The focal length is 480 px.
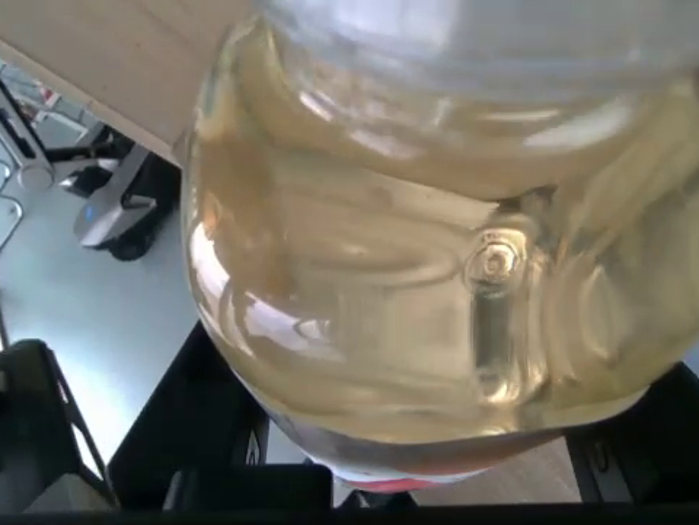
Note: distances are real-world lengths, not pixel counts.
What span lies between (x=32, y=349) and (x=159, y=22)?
1.321ft

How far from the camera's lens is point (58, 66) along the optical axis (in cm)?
53.1

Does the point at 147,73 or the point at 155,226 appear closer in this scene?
the point at 147,73

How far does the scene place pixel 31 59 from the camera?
512 mm

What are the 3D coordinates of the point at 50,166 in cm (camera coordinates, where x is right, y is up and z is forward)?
(-100.8, 32.3, 161.7)

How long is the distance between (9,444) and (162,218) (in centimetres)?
142.6

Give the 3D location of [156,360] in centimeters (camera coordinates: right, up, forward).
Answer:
(-65.4, -33.4, 163.3)

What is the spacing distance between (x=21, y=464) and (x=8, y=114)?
4.578 feet

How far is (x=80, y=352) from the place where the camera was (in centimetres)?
187.3

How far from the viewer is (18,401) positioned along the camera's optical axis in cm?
50.5

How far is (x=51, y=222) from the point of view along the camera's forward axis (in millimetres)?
2377

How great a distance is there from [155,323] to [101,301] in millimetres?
375

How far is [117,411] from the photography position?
5.417 ft

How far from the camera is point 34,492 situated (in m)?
0.437

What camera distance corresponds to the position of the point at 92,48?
53.6 cm

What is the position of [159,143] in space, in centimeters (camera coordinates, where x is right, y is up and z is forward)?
(-25.3, 15.9, 64.0)

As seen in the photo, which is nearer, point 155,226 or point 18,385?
point 18,385

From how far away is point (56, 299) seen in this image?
6.862ft

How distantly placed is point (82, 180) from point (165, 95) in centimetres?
139.7

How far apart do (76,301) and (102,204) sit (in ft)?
1.806
